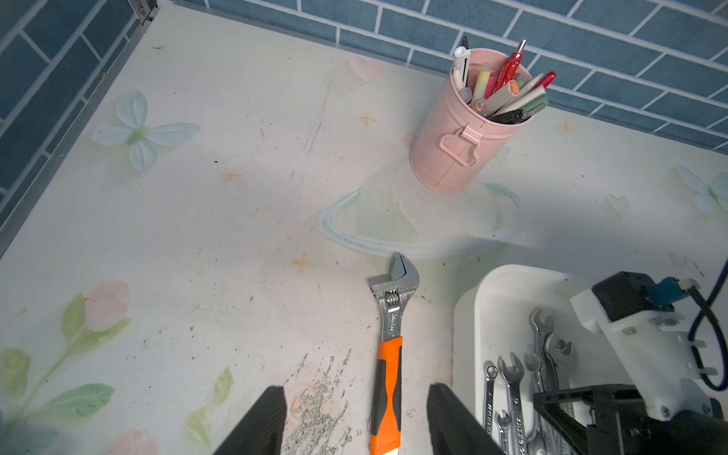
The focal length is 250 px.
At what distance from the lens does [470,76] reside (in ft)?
0.91

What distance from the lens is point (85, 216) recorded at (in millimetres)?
277

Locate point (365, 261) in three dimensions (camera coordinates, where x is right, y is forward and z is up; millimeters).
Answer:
(10, 298, -23)

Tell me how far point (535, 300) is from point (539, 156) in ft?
0.71

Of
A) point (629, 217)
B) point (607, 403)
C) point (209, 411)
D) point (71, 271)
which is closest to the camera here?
point (607, 403)

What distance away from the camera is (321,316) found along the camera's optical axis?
27.3 centimetres

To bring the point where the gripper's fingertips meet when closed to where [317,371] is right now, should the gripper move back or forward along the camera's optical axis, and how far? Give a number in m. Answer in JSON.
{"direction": "forward", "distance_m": 0.161}

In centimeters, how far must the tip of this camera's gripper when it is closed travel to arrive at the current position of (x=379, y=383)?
17.5

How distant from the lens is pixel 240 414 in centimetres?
23.7

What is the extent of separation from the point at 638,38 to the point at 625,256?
0.927ft

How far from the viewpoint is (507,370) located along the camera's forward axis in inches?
10.96

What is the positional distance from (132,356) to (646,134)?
0.79 metres

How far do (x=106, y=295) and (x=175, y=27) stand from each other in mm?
378

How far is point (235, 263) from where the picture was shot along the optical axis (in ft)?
0.92

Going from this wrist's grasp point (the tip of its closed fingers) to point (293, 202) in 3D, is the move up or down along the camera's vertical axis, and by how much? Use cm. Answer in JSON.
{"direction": "up", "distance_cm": 9.4}

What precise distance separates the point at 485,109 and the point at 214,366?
1.162 feet

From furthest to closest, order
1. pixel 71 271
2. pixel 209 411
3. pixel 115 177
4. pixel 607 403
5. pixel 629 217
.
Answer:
pixel 629 217, pixel 115 177, pixel 71 271, pixel 209 411, pixel 607 403

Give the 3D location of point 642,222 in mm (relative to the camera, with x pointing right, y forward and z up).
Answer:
(424, 378, 26)

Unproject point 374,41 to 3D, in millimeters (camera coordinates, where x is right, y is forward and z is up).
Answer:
(30, 418, 306)

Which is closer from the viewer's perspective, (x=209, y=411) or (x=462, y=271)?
(x=209, y=411)

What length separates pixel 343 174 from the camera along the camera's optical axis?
13.07 inches

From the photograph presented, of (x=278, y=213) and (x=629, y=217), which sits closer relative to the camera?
(x=278, y=213)

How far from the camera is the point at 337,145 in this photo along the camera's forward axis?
1.137ft

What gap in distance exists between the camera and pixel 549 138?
0.41 meters

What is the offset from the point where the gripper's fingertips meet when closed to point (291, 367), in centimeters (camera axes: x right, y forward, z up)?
(-6.6, 16.0, -6.8)

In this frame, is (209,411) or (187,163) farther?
(187,163)

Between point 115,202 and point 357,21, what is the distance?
405mm
